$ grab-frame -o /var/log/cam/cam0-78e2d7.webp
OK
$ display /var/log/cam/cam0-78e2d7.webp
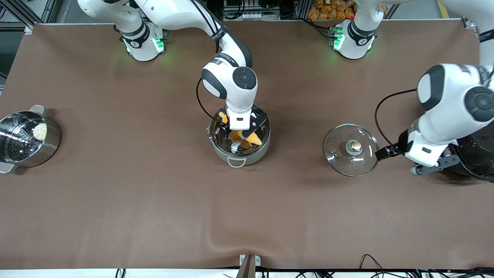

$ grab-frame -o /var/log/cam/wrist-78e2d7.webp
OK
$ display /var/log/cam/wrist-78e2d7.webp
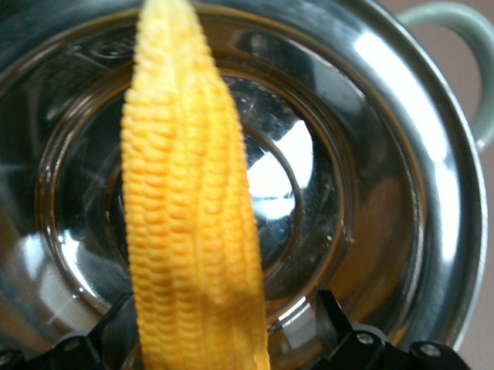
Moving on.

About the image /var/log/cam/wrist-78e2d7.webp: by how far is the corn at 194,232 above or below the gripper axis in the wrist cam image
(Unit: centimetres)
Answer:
4.8 cm up
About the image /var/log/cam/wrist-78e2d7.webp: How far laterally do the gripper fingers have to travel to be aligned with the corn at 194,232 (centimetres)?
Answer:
1.0 cm left
